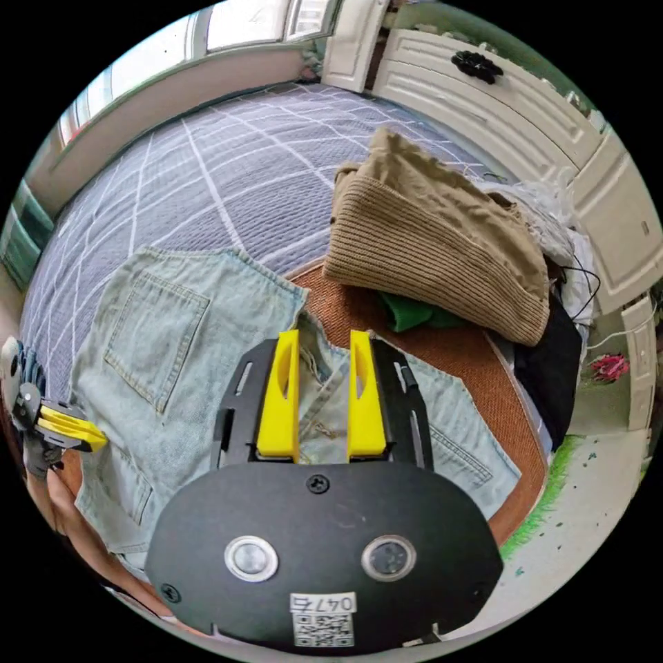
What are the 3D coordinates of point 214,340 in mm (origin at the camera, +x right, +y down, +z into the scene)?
(-118, 4, 171)

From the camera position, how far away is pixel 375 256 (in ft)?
0.479

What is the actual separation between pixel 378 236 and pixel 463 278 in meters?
0.088

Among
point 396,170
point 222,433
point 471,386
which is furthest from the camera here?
point 471,386

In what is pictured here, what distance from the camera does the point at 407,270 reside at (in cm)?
14.7

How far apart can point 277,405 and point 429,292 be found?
147mm

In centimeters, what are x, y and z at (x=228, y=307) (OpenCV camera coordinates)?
(-10.9, -3.0, 18.2)

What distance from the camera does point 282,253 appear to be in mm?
205

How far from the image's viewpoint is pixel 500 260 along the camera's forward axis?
0.158m

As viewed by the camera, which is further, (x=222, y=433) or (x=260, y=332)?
(x=260, y=332)

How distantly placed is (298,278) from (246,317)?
0.220ft

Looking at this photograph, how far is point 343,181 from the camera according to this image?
0.580 ft

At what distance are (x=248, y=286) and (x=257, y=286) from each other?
0.010 meters

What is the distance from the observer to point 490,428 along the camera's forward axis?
0.578ft

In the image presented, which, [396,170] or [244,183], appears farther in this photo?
[244,183]

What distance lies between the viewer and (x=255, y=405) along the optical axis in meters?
0.071

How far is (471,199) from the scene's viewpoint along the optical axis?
16.1cm

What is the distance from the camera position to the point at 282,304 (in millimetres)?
186

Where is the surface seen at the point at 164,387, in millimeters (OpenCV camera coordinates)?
(-176, 52, 151)

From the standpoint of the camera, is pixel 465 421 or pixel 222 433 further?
pixel 465 421

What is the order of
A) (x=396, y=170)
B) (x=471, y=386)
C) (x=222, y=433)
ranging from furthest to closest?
1. (x=471, y=386)
2. (x=396, y=170)
3. (x=222, y=433)

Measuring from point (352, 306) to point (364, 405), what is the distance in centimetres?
13.6

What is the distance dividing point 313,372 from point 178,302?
0.565ft
